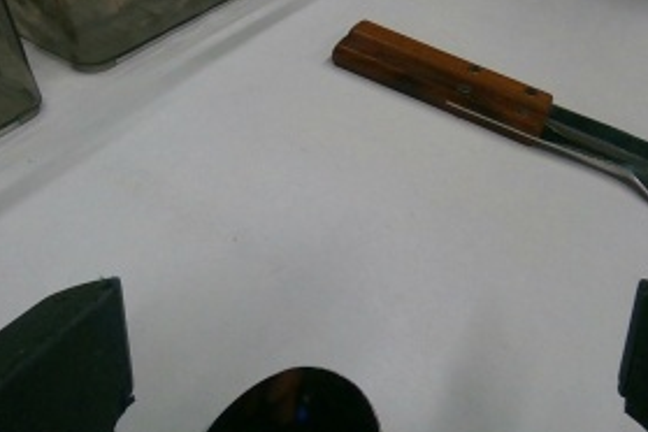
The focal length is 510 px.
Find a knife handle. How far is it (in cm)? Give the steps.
Pixel: (389, 59)
Opposite edges: (343, 39), (545, 121)
Apparent span = √((545 - 343)² + (121 - 39)²) = 218 px
Physical span ≈ 9.7 cm
Depth = focal length × physical span / apparent span = 510 × 9.7 / 218 = 22.7 cm
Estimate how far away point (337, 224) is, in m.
0.17
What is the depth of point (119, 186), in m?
0.17
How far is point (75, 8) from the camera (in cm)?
18.9
